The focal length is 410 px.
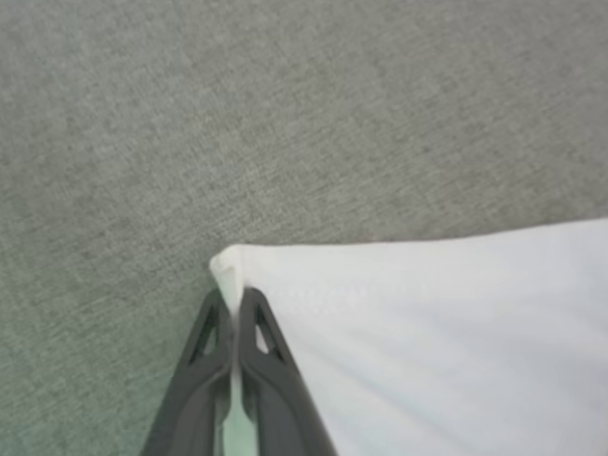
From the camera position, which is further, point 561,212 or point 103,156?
point 561,212

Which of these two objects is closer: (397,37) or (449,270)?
(449,270)

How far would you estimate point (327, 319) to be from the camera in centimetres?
10.5

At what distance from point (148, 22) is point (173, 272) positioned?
8.0cm

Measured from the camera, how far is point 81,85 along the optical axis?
0.113 m

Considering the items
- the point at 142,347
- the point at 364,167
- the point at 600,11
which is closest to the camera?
the point at 142,347

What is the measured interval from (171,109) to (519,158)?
101 mm

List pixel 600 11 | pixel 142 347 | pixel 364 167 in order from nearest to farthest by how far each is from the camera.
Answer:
pixel 142 347, pixel 364 167, pixel 600 11

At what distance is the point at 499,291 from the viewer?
116mm

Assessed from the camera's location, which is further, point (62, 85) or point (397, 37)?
point (397, 37)

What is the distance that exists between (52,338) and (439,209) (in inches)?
4.26

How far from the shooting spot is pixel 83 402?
0.300ft

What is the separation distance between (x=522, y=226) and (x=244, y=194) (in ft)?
0.253

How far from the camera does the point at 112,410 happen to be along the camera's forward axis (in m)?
0.092

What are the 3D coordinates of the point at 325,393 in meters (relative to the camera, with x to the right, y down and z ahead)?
(0.005, 0.040, 0.102)

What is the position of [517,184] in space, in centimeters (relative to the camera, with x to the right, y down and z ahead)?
(5.9, -1.2, 12.9)

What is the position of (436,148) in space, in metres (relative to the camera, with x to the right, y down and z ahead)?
(0.037, -0.023, 0.127)

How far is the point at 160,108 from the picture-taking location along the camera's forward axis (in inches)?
4.54

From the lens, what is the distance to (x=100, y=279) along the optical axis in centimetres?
9.9

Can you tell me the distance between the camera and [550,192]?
0.131 meters

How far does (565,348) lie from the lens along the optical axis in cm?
11.7

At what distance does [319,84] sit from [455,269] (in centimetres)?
6.4
